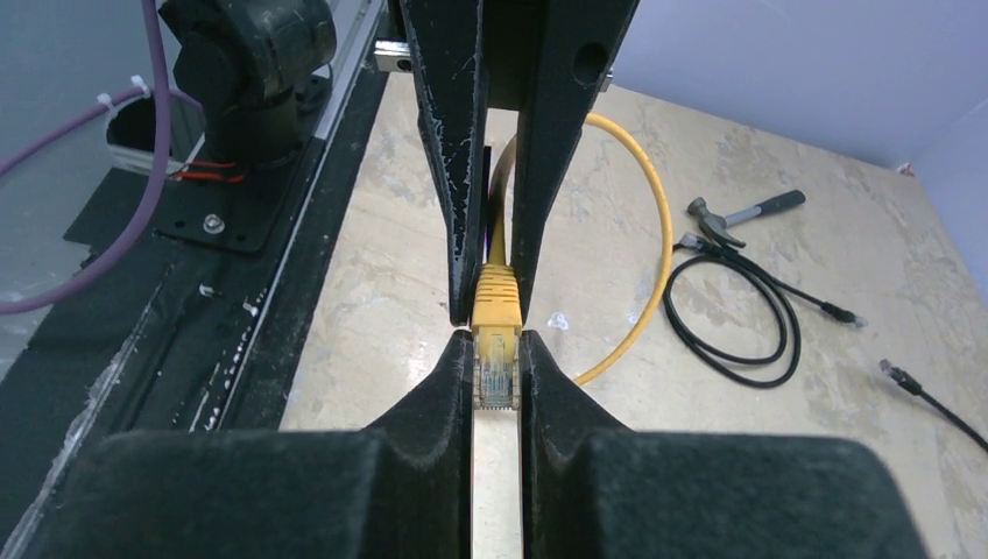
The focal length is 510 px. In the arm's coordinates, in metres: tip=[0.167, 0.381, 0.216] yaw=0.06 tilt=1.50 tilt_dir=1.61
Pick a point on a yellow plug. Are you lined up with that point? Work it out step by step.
Yellow plug: pixel (495, 323)
Spot straight below the gripper: (496, 375)
Gap right in the picture ≈ -0.006 m
Gap up in the picture ≈ 0.003 m
Picture right, in the arm's axes = (cos(yaw), sin(yaw)) = (cos(0.06), sin(0.06)) = (0.998, 0.060)
Picture up, in the arm's axes = (-sin(yaw), cos(yaw)) = (-0.060, 0.998)
Move = gap right × picture right + gap up × picture up = -0.006 × (0.998, 0.060) + 0.003 × (-0.060, 0.998) = (-0.006, 0.003) m
New position = tip + move = (0.167, 0.381) + (-0.006, 0.003) = (0.161, 0.384) m
Distance to move = √((-0.006)² + 0.003²) = 0.007 m
Lined up (within 0.02 m)? 0.007 < 0.02, so yes
